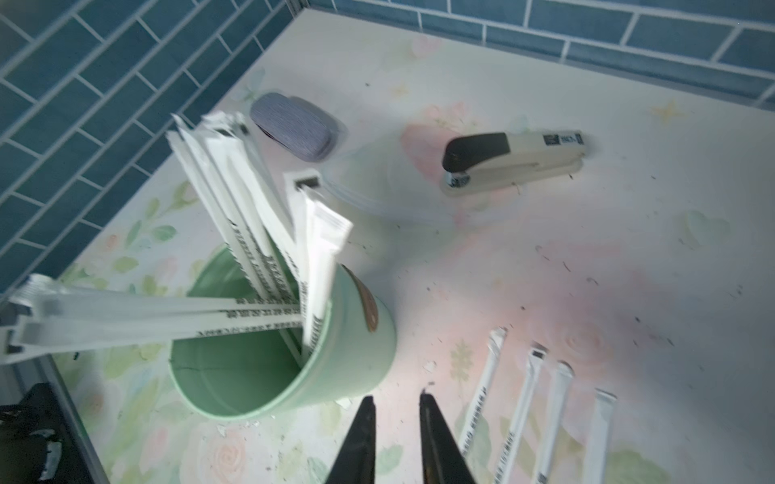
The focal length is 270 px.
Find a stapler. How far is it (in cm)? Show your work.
Location: (493, 160)
Opposite edges: (443, 168), (585, 147)
Apparent size = √((585 - 443)² + (168 - 147)²) = 144 px
Real size ≈ 14.9 cm
Distance from the camera = focal length · real size / apparent size = 270 · 14.9 / 144 = 27.9 cm
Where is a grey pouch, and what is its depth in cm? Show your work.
Location: (286, 122)
Opposite edges: (279, 143), (305, 107)
Apparent size = √((305 - 279)² + (143 - 107)²) = 44 px
Real size ≈ 6.3 cm
Distance from the camera = focal length · real size / apparent size = 270 · 6.3 / 44 = 38.7 cm
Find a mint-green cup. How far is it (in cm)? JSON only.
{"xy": [238, 375], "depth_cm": 19.2}
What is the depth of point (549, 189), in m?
0.309
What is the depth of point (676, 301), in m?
0.245
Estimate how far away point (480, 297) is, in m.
0.284
